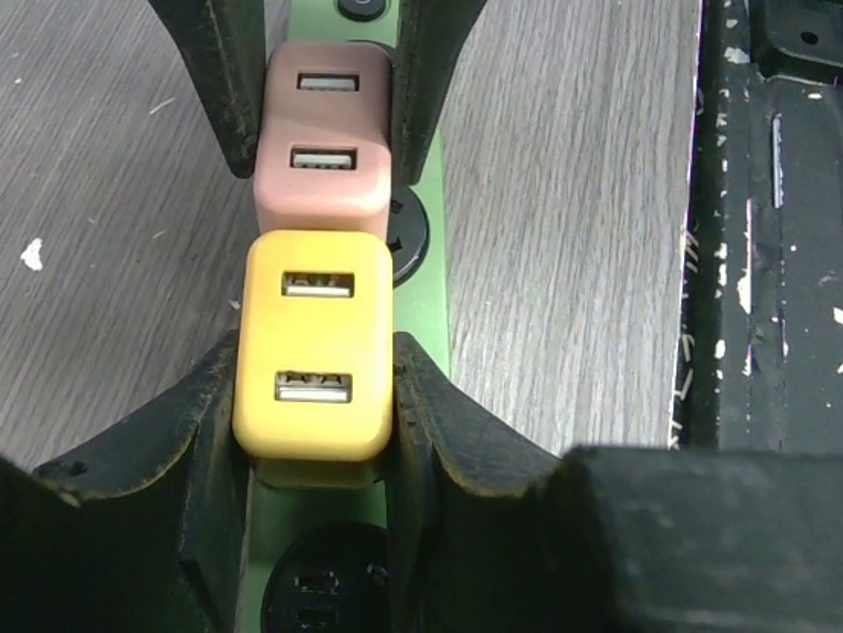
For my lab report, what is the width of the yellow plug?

Around 25 mm across.

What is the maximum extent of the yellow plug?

Roughly 39 mm.

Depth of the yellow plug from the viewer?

Depth: 107 mm.

